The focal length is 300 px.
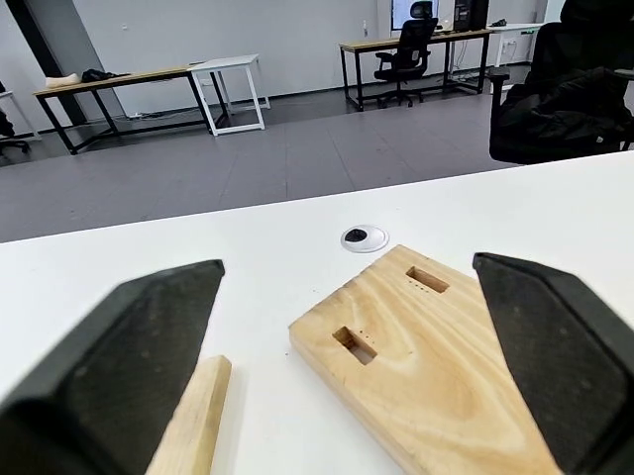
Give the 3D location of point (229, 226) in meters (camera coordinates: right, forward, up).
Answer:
(-0.154, 0.450, 0.041)

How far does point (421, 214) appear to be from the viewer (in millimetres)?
435

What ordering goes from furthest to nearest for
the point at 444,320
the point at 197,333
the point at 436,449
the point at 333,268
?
1. the point at 333,268
2. the point at 444,320
3. the point at 436,449
4. the point at 197,333

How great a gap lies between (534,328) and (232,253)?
1.227 ft

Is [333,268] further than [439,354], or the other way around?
[333,268]

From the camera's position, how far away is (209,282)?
90 millimetres

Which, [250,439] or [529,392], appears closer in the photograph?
[529,392]

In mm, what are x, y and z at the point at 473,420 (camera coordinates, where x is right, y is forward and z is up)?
(83, 177, -98)

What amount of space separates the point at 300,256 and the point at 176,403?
0.31m

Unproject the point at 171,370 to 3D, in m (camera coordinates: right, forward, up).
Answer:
(-0.036, 0.068, -0.027)

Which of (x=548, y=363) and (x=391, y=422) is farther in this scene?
(x=391, y=422)

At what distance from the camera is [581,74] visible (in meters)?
1.10

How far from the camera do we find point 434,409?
18.6 centimetres

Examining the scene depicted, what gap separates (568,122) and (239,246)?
1335mm

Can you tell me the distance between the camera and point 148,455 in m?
0.06

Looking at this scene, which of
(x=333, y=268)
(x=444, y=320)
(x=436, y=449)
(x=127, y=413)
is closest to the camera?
(x=127, y=413)

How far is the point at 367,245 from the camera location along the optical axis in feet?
1.26

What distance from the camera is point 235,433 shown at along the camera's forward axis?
214 millimetres

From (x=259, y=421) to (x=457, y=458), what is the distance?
134 millimetres

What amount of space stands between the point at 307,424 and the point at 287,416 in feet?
0.05

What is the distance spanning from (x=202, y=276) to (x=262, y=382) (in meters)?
0.19

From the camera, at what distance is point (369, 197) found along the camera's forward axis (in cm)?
48.1

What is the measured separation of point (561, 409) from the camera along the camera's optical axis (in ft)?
0.20
